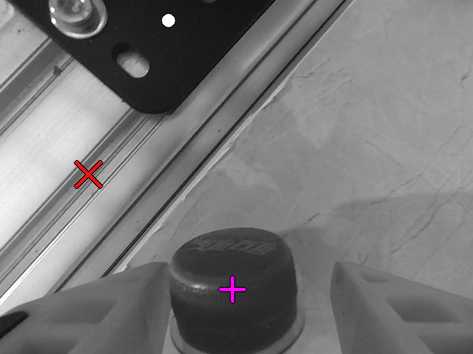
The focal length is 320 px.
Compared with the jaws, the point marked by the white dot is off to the left.
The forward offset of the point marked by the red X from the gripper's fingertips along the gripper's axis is 1.8 cm.
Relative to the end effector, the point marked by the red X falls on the left.
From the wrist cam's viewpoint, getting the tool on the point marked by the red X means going up.
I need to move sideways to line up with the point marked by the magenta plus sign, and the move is 0.4 cm to the left.
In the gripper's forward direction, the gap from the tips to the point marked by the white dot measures 3.3 cm.
